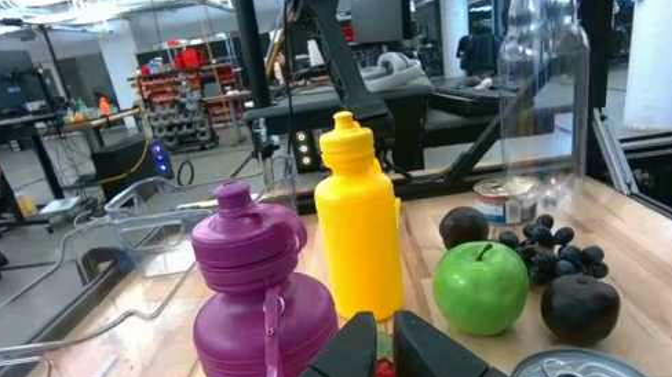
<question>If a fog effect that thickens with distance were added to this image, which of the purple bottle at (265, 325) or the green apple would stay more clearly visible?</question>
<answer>The purple bottle.</answer>
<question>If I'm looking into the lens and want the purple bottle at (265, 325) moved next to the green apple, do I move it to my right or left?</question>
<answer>Left.</answer>
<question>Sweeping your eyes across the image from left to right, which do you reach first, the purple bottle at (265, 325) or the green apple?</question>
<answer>The purple bottle.</answer>
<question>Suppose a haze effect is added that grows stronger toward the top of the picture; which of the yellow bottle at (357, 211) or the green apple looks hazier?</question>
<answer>The yellow bottle.</answer>
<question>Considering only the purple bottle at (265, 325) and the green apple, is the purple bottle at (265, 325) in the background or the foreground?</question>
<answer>The foreground.</answer>
